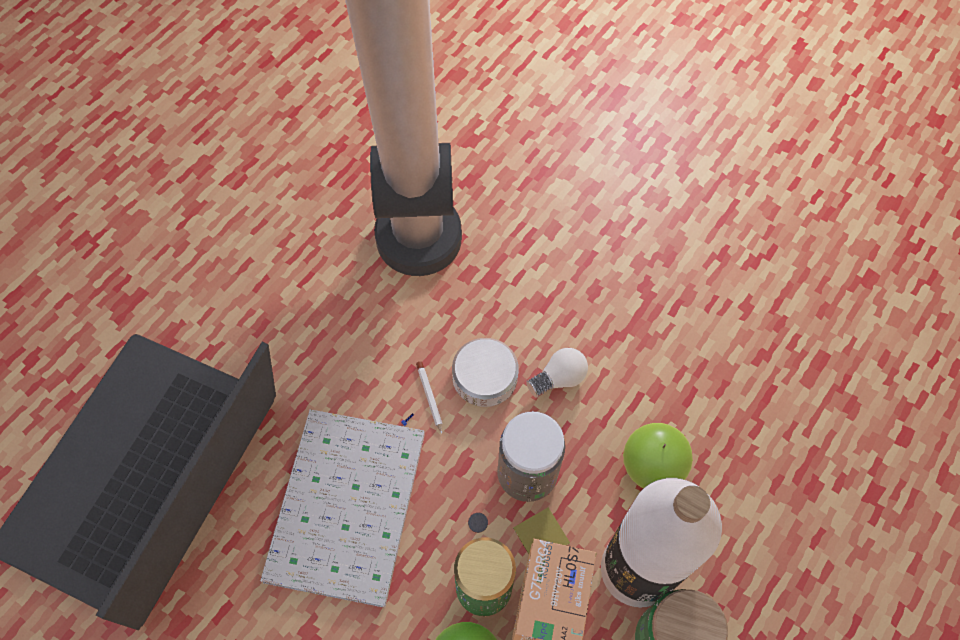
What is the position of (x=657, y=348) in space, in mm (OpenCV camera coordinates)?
(235, 38, 1228)

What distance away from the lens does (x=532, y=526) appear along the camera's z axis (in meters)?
1.120

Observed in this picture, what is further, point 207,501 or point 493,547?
point 207,501

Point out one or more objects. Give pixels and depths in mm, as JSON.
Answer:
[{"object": "pencil", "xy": [429, 395], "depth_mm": 1188}, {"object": "bulb", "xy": [560, 372], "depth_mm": 1166}]

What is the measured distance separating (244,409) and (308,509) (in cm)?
15.7

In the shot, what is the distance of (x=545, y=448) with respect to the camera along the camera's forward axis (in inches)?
40.64

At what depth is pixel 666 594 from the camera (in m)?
0.998

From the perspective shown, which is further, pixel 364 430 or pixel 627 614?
pixel 364 430

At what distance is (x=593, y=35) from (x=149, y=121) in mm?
693

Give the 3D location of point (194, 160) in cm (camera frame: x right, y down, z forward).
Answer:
(-41.7, -23.3, 135.4)

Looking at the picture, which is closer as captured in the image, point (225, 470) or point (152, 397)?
point (225, 470)

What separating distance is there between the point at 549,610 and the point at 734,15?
1.015 metres

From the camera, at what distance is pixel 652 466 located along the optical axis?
1.086m

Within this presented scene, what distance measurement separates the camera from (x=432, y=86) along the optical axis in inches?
35.76

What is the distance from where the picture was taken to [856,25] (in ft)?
4.834

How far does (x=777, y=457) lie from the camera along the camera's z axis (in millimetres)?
1164

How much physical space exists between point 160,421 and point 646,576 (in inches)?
24.74

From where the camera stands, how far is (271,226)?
4.285ft
